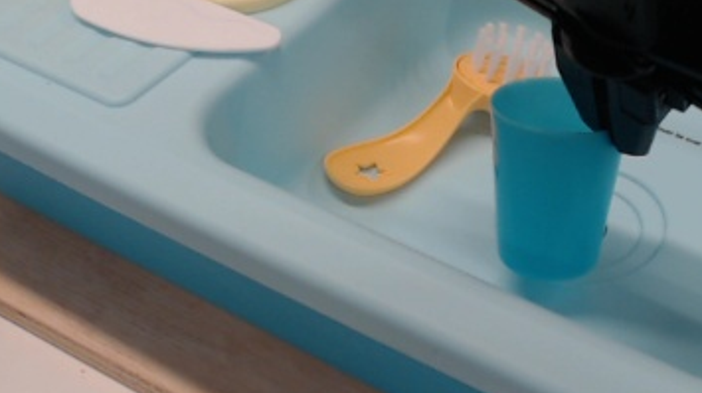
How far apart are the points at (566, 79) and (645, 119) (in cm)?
3.0
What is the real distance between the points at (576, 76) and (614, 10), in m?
0.044
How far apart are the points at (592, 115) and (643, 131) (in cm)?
2.5
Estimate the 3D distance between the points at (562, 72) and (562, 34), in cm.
2.3
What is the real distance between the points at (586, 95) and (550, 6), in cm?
3.4
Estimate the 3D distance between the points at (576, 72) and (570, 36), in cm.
1.7
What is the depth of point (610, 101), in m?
0.356
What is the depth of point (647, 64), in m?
0.306
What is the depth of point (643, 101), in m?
0.313
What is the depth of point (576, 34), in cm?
31.5
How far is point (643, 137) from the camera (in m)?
0.336
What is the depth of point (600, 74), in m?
0.335
